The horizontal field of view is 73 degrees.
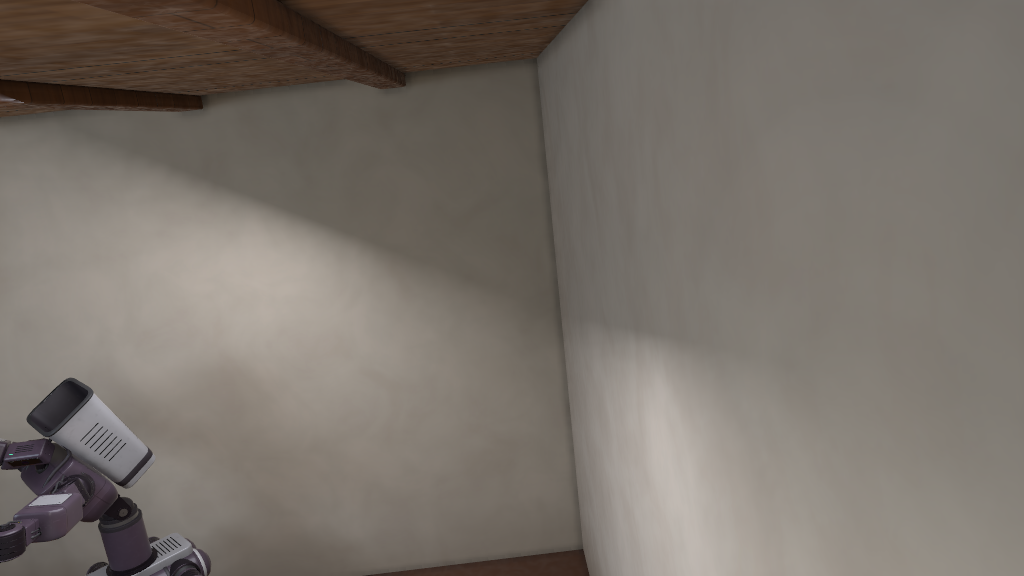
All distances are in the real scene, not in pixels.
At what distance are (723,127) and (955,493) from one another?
18.37 inches

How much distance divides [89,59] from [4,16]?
0.593 m

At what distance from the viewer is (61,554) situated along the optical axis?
11.634 ft

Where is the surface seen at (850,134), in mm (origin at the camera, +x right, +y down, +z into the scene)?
(251, -114, 511)

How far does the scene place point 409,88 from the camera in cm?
307.0

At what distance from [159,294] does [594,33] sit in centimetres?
258.3

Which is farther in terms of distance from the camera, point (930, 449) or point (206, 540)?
point (206, 540)

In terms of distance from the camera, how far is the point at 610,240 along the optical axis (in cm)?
164.4

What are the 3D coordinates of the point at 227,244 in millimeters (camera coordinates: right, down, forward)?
(-1322, -202, 3201)

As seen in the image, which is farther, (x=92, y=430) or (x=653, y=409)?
(x=92, y=430)

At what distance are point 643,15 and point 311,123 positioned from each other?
90.95 inches

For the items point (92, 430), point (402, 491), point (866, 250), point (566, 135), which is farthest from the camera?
point (402, 491)

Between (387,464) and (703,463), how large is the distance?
8.887 ft

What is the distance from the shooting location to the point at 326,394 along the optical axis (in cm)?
339.8

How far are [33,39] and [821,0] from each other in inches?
54.51

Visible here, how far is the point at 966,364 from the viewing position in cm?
41.1

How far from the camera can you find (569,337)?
303.6 centimetres

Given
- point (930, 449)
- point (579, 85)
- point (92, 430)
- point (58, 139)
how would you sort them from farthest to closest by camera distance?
point (58, 139), point (92, 430), point (579, 85), point (930, 449)

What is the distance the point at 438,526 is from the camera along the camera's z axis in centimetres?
359.8

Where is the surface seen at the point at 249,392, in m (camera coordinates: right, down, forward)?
(-1.288, 0.513, 3.379)

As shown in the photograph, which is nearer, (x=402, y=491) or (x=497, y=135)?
(x=497, y=135)

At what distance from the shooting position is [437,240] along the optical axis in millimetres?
3238

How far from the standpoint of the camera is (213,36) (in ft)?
3.619
